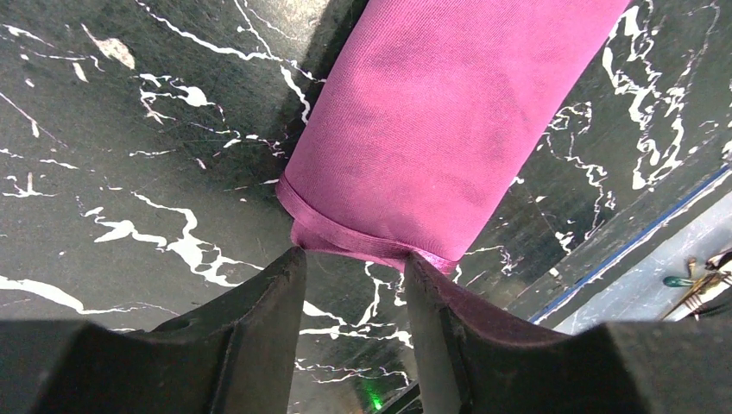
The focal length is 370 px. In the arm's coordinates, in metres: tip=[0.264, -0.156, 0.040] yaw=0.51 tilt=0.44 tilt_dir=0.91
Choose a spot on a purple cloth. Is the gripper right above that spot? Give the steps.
Purple cloth: pixel (456, 72)
Spot straight below the gripper: (353, 254)
Offset right in the image ≈ 0.036 m
Offset up in the image ≈ 0.068 m
Image right, in the arm's axes = (cos(yaw), sin(yaw)) = (cos(0.51), sin(0.51)) = (0.873, 0.488)
Image up, in the arm's axes = (-sin(yaw), cos(yaw)) = (-0.488, 0.873)
Move = offset right * image right + offset up * image up = 0.036 * (0.873, 0.488) + 0.068 * (-0.488, 0.873) = (-0.002, 0.077) m
New position = tip + move = (0.264, -0.156) + (-0.002, 0.077) = (0.262, -0.079) m
Distance to move = sqrt((-0.002)^2 + 0.077^2) = 0.077 m
Lined up (within 0.02 m)? 0.077 >= 0.02, so no
